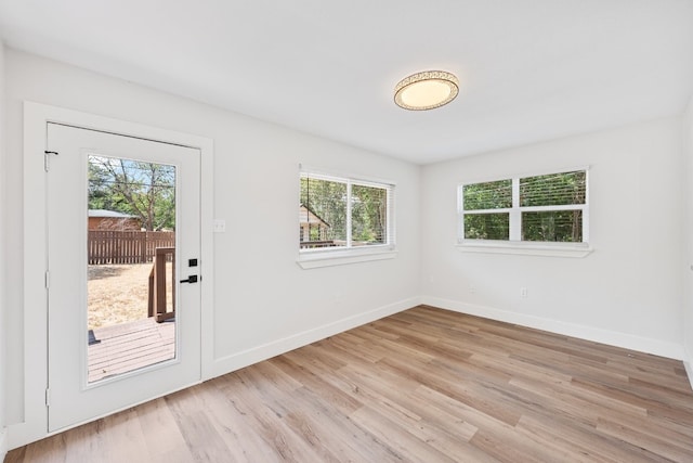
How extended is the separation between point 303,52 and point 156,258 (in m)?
1.82

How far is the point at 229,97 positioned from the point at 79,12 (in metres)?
1.00

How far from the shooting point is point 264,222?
291cm

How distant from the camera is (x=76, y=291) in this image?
75.6 inches

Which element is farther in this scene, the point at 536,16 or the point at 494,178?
the point at 494,178

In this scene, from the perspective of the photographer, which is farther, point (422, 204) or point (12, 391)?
point (422, 204)

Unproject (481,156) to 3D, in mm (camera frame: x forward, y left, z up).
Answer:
(4156, -1920, 1064)

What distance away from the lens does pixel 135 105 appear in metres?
2.16

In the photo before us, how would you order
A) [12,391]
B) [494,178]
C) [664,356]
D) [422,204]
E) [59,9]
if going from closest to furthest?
[59,9] → [12,391] → [664,356] → [494,178] → [422,204]

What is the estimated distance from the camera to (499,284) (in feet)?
13.2

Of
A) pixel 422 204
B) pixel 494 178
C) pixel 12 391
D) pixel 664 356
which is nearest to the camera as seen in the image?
pixel 12 391

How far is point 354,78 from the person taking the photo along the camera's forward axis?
2.11 metres

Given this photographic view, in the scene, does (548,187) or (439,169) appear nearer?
(548,187)

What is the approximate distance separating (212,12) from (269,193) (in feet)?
5.34

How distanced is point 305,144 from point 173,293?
6.42 ft

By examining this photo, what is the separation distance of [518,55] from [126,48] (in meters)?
2.40

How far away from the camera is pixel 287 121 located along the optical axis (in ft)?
9.59

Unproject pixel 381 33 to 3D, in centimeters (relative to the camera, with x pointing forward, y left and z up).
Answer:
(163, -20, 111)

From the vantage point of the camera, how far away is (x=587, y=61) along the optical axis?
188cm

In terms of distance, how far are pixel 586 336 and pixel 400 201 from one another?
2.79 m

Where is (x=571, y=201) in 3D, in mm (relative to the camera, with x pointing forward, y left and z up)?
(3447, -2654, 358)

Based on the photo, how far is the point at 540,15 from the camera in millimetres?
1488

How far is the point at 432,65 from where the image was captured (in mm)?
1943
